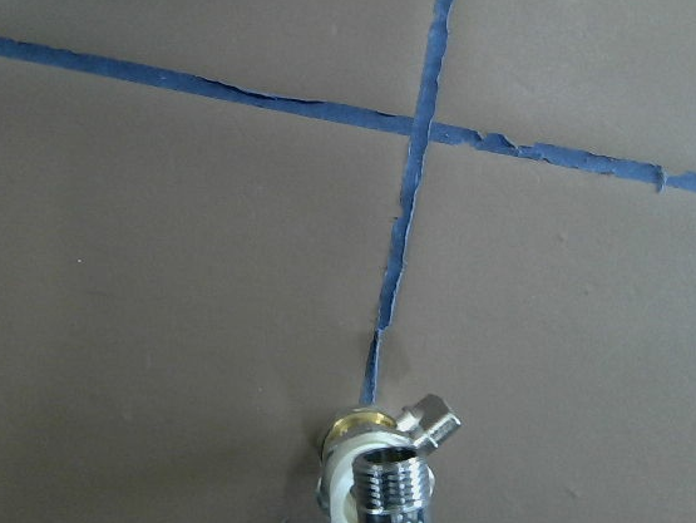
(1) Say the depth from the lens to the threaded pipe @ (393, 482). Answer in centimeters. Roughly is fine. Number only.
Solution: 17
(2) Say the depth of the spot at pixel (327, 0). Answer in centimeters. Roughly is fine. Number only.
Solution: 30
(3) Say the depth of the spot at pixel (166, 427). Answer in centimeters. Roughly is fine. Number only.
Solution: 29
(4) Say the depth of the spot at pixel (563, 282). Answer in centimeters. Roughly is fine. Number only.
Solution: 29
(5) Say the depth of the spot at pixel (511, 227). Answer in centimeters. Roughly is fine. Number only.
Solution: 30
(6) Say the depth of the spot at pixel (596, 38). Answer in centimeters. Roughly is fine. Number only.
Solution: 30
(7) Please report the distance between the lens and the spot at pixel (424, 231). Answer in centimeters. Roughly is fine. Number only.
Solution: 29
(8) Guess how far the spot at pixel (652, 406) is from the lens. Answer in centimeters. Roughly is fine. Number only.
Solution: 29
